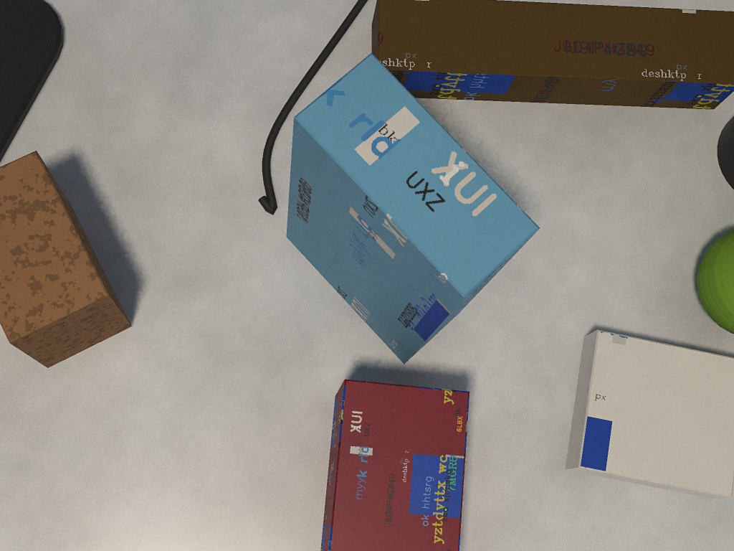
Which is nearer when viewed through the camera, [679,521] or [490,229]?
[490,229]

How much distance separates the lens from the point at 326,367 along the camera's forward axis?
558mm

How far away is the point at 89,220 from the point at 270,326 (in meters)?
0.112

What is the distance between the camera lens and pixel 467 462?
0.554 metres

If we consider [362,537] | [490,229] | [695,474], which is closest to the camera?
[490,229]

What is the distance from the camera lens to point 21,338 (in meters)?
0.466

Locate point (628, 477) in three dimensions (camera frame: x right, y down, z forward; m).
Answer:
(0.133, 0.102, 0.534)

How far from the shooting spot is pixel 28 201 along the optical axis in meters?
0.477

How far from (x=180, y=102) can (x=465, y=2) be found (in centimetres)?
16.5

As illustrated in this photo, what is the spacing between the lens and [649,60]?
22.51 inches

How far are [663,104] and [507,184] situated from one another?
0.103 meters

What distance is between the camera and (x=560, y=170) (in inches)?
23.39

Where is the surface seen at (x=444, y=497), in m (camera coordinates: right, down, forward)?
(0.035, 0.100, 0.476)

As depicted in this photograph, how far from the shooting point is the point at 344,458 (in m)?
0.476

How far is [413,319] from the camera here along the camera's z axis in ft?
1.557

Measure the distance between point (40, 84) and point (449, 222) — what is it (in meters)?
0.285

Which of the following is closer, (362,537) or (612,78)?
(362,537)

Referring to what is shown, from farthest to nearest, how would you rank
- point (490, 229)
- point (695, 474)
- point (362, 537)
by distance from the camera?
point (695, 474)
point (362, 537)
point (490, 229)

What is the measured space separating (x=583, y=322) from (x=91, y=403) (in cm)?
26.5

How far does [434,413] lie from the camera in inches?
19.06

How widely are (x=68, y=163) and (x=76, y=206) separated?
0.082 ft

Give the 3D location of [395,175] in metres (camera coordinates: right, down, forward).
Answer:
(0.011, -0.037, 0.396)
